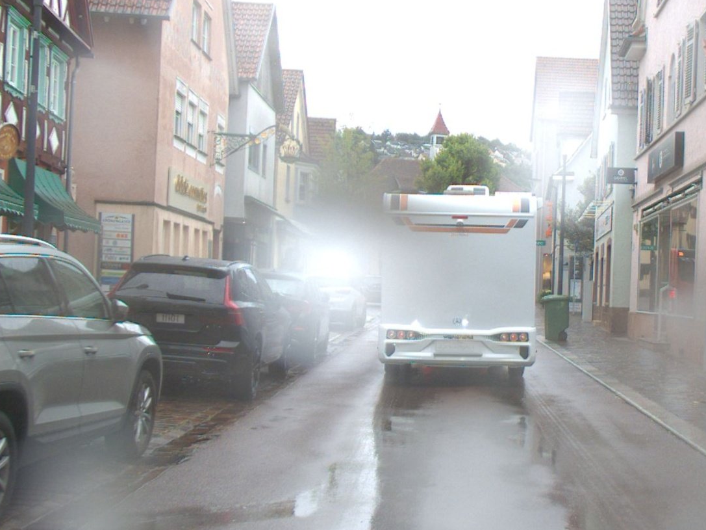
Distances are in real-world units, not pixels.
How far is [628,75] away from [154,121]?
1413 cm

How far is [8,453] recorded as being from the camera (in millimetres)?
5853

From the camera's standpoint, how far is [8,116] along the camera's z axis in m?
19.6

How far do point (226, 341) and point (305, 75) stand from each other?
125 feet

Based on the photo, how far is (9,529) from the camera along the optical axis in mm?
5936

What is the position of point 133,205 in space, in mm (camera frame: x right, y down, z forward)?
(-5523, -1420, 27390)

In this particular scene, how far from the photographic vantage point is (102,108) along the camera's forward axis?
27.4m

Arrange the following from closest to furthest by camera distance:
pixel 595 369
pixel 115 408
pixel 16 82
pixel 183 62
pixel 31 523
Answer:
pixel 31 523
pixel 115 408
pixel 595 369
pixel 16 82
pixel 183 62

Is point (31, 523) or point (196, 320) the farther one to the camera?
point (196, 320)

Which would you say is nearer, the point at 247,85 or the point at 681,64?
the point at 681,64

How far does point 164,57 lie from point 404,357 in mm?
15618

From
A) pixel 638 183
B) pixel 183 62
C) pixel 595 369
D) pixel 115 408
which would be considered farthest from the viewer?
pixel 183 62

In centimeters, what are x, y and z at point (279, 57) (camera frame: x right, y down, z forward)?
(-286, -780, 4207)

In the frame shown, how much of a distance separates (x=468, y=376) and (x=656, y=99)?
12809 millimetres

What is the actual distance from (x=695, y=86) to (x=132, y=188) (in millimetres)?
14523

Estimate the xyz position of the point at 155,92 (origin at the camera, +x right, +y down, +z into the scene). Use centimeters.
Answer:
(-500, -418, 2749)

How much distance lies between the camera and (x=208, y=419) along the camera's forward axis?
1170 cm

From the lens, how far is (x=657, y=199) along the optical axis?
2388cm

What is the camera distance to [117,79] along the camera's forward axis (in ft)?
90.1

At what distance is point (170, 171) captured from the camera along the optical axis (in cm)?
2875

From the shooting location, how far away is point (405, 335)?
47.4ft

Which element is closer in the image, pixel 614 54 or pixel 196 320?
pixel 196 320

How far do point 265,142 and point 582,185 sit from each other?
1524 cm
